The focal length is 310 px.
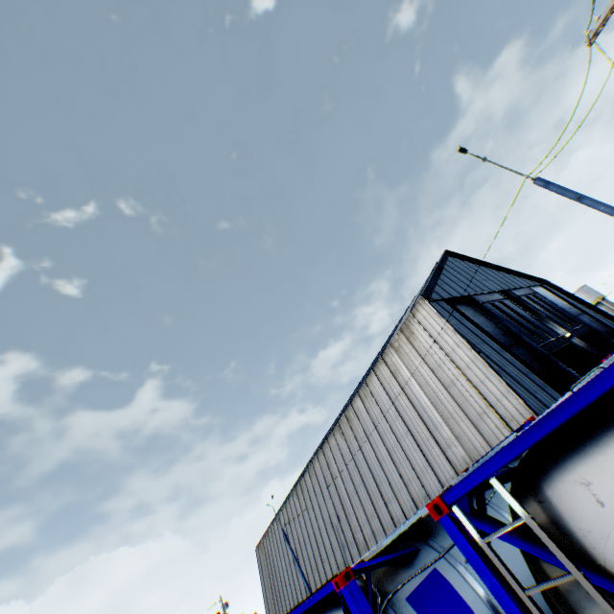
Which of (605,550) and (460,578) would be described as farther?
(460,578)

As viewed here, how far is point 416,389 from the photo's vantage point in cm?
1970

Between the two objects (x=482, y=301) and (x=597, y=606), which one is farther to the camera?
(x=482, y=301)

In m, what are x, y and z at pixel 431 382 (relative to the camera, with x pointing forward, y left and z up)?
(18.72, -7.58, -4.59)

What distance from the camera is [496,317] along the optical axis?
21.5 meters

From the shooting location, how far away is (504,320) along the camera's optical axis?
2108 centimetres

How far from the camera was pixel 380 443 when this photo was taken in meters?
22.5

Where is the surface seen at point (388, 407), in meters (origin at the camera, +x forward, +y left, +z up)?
(22.00, -5.81, -7.18)

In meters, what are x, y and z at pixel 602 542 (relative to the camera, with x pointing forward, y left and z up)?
(1.93, -1.86, -1.48)

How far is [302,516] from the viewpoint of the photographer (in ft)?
107

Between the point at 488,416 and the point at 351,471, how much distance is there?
14065 mm

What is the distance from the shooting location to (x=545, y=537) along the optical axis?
2072 mm

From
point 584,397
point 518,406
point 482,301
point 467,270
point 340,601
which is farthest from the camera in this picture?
point 467,270

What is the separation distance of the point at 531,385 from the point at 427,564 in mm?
15179

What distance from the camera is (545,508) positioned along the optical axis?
2230 mm

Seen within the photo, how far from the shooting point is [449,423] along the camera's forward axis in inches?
687

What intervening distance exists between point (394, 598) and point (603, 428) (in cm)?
402

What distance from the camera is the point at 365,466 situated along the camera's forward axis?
24.0 meters

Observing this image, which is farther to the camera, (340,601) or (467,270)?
(467,270)

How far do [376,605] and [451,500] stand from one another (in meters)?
2.83

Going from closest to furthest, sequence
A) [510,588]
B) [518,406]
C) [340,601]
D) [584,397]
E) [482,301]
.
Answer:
[584,397] < [510,588] < [340,601] < [518,406] < [482,301]

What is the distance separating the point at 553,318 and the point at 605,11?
858 inches

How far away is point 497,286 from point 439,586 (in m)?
28.1
